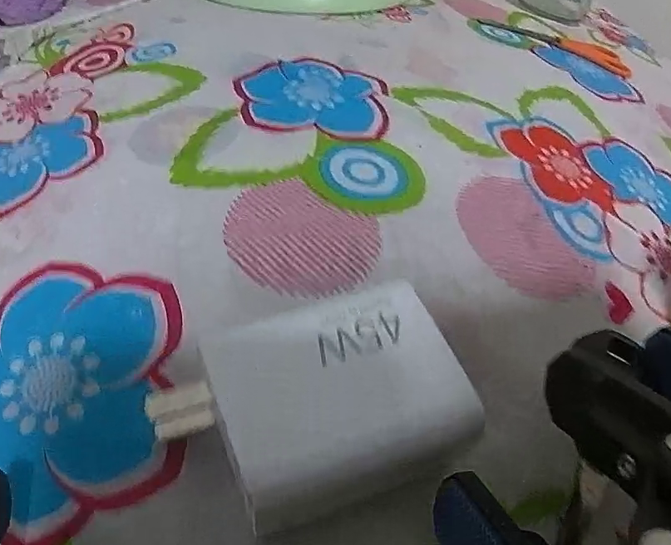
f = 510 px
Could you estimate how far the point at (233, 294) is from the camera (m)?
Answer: Maybe 0.152m.
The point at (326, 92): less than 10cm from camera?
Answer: No
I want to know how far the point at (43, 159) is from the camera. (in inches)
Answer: Estimated at 7.6in.
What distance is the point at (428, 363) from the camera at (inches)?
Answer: 4.2in, roughly.
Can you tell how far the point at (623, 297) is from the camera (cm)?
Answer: 17.2cm or so.
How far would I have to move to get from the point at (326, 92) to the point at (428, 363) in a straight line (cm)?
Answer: My estimate is 17.1cm.
